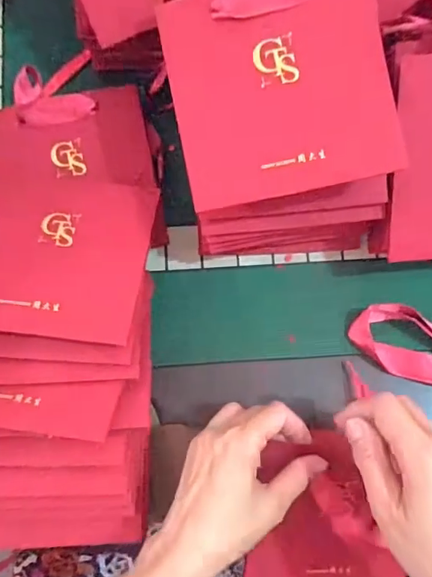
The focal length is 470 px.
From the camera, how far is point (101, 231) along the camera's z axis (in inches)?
14.34

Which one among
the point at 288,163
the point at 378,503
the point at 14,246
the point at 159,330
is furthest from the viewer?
the point at 159,330

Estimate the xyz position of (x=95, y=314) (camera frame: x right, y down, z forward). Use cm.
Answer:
(-8.4, 2.0, 33.0)

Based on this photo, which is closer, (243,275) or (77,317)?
(77,317)

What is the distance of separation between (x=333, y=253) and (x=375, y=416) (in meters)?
0.17

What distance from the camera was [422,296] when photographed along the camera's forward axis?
0.42 meters

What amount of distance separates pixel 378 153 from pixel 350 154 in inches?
0.71

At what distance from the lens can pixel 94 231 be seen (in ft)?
1.19

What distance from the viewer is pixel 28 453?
0.32 meters

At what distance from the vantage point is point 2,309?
1.083 feet

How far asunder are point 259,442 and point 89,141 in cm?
29.3

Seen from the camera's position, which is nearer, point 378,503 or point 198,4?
point 378,503

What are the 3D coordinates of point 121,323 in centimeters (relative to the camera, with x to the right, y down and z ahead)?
(-6.6, 2.6, 32.9)

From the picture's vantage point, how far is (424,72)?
336mm

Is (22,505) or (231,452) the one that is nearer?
(231,452)

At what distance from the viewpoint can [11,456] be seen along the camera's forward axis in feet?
1.06

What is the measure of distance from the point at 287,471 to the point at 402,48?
1.008 ft

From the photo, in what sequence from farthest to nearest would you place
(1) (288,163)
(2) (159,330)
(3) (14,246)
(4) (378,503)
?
(2) (159,330)
(3) (14,246)
(1) (288,163)
(4) (378,503)

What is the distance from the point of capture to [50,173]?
0.41m

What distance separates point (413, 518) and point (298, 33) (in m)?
0.31

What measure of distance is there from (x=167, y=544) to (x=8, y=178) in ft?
1.02

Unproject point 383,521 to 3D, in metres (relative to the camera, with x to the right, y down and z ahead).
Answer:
(0.100, 0.139, 0.261)

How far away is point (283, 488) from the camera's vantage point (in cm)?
30.1
